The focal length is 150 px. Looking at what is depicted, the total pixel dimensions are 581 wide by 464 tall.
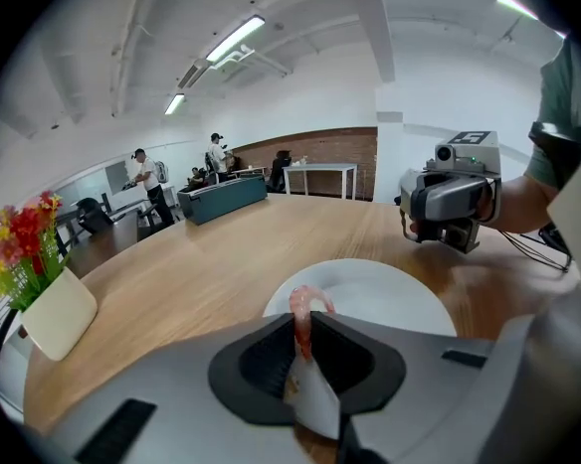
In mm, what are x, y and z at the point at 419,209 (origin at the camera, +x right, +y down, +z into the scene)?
(110, -21, 102)

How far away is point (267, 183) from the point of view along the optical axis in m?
2.877

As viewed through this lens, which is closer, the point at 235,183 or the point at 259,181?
the point at 235,183

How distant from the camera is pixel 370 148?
2320mm

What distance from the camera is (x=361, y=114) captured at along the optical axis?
2.043 meters

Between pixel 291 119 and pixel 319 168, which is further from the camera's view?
pixel 291 119

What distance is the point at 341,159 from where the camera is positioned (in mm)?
2721

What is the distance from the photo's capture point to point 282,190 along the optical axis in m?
3.128

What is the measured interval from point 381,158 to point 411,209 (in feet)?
9.097

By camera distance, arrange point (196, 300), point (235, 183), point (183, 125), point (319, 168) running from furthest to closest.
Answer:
point (183, 125), point (319, 168), point (235, 183), point (196, 300)

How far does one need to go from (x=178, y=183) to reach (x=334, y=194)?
16.114 ft

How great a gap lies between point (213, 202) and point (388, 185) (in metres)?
2.785

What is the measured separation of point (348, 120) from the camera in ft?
7.282

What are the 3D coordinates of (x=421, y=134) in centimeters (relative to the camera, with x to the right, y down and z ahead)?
(207.0, -160.1, 165.7)

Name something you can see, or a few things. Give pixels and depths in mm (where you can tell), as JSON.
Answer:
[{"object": "white round plate", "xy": [377, 294], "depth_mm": 131}, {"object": "pink curled shrimp", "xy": [305, 314]}]

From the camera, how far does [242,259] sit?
0.713ft

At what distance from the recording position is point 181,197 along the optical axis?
35.8 cm

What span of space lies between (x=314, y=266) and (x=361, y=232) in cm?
13.8
